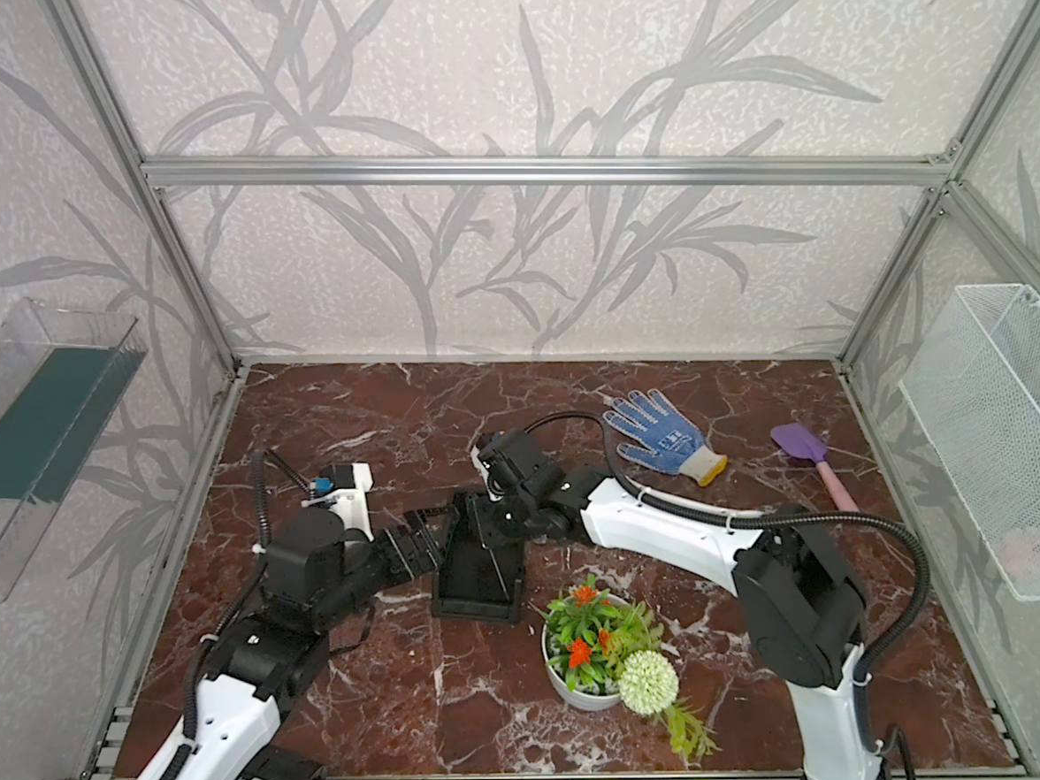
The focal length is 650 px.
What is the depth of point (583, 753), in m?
0.81
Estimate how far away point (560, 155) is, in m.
0.97
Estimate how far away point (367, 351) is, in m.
1.27
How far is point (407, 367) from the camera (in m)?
1.23
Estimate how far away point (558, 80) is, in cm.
89.0
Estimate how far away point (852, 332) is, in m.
1.22
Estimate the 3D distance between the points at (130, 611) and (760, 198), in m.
1.15
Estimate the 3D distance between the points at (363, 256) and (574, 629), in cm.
71.0
